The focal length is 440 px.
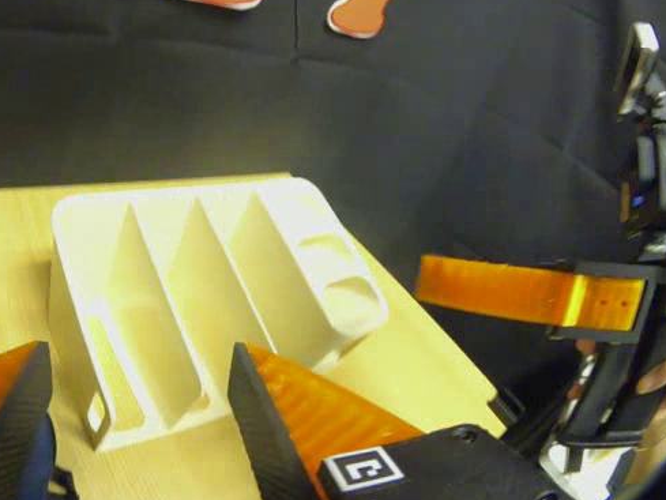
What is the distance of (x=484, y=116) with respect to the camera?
3.665ft

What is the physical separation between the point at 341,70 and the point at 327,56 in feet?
0.208

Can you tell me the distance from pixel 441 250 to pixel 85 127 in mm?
1106

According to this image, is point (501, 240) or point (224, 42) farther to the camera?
point (501, 240)

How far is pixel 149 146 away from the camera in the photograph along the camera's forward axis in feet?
2.090

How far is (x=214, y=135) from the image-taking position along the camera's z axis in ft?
2.332

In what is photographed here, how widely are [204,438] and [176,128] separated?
0.520 meters

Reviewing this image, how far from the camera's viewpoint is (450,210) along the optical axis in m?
1.286

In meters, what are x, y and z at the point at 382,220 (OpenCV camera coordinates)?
(0.154, -0.097, 1.354)

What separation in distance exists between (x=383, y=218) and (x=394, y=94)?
494 millimetres

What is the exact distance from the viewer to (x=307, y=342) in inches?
20.11

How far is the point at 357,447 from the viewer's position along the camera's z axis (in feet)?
0.313

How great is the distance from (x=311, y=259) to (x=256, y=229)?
0.274ft

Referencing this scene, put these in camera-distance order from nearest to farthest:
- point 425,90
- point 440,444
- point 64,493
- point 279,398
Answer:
point 440,444 → point 279,398 → point 64,493 → point 425,90

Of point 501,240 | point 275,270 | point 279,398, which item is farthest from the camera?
point 501,240

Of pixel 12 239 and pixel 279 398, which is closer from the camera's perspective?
pixel 279 398

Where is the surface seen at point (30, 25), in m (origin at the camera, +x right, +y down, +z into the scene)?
(-0.306, -0.278, 0.324)

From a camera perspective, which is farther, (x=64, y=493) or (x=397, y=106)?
(x=397, y=106)

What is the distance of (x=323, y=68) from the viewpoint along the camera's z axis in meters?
0.722

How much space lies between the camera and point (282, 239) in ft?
1.687

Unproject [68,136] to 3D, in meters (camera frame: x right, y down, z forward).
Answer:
(-0.369, -0.181, 0.513)

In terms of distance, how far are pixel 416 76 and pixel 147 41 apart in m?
0.658

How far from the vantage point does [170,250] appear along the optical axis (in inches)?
19.68
